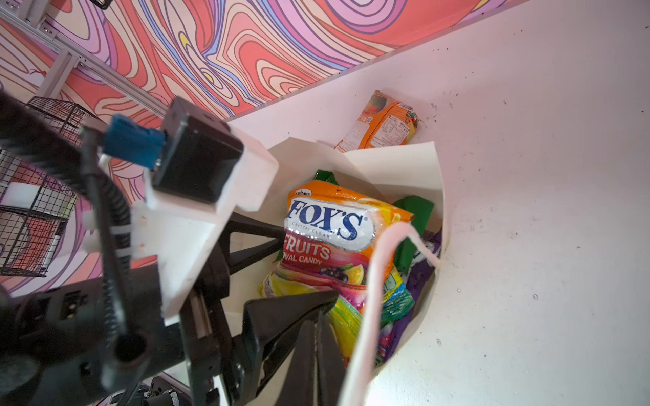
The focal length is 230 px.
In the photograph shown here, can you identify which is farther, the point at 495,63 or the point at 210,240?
the point at 495,63

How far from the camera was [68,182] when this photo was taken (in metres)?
0.08

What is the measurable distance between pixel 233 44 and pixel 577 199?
716 mm

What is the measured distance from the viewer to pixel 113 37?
2.006 feet

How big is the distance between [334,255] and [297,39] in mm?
553

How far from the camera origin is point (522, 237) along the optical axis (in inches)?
11.71

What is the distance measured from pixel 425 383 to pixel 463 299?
116 mm

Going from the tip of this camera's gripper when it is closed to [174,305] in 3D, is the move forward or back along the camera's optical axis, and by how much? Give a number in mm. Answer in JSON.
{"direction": "forward", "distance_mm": 24}

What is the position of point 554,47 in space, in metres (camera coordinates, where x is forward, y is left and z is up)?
(0.348, -0.370, 0.220)

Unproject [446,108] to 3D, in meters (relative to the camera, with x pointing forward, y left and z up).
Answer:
(0.406, -0.241, 0.157)

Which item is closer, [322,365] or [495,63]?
[322,365]

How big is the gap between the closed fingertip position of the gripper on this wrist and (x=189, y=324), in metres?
0.06

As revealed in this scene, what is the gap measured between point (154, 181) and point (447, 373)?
37.9 cm

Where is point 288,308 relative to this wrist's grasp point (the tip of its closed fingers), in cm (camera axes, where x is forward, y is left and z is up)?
(4.2, 1.3, -0.9)

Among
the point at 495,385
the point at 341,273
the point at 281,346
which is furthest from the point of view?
the point at 495,385

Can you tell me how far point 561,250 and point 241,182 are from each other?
381 millimetres

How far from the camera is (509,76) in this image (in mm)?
368

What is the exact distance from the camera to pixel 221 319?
0.470 ft

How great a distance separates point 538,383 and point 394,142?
0.34 meters

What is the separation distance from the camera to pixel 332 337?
0.08 m

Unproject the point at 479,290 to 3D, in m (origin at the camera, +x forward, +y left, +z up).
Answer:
(0.302, -0.223, -0.111)

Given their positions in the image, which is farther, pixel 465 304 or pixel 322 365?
pixel 465 304

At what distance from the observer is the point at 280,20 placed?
517 mm

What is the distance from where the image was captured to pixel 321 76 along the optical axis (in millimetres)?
627

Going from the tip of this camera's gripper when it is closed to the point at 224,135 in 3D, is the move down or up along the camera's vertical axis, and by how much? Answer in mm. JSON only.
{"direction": "up", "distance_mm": 75}

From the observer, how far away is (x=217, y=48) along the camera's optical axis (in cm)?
60.0

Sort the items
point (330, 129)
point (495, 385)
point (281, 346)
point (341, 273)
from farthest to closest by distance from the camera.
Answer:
1. point (330, 129)
2. point (495, 385)
3. point (341, 273)
4. point (281, 346)
